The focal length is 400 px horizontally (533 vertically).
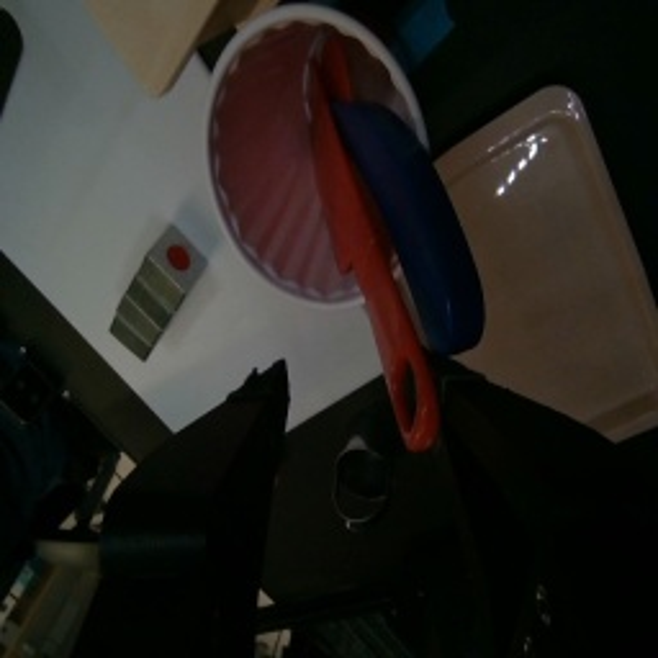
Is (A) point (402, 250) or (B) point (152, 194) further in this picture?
(B) point (152, 194)

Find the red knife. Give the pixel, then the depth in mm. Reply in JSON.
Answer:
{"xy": [379, 286], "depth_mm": 151}

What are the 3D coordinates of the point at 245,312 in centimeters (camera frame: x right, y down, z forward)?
(-7.6, -1.2, 35.4)

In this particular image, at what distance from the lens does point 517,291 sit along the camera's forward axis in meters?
0.290

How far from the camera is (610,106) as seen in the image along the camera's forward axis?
0.228 m

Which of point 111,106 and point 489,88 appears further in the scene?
point 111,106

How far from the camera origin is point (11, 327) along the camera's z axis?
0.446 m

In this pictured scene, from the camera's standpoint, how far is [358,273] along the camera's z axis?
0.566 ft

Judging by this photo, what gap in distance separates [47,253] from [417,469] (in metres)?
0.389

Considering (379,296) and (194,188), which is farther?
(194,188)

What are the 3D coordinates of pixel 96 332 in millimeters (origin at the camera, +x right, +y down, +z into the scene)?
(-243, 2, 413)

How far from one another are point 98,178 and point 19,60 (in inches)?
2.94

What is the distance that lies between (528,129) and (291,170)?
5.68 inches

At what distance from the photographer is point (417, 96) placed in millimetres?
249

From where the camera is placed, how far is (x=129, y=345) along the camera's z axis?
35.0 centimetres

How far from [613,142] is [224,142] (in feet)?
0.732

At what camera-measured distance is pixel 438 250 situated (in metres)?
0.133

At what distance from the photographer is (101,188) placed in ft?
1.071
